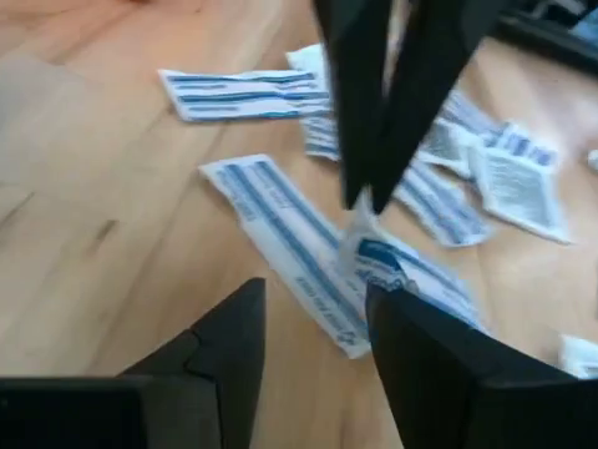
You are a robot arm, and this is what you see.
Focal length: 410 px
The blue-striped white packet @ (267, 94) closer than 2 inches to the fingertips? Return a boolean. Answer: false
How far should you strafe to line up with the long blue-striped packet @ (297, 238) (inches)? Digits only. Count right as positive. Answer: -0.2
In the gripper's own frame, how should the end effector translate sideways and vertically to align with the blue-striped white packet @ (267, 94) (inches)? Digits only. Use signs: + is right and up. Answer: [-0.7, 1.9]
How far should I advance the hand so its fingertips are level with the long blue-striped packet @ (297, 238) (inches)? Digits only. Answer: 1.6
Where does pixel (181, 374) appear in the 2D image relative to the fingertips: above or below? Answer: below
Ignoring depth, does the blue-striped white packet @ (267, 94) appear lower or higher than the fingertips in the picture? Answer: higher
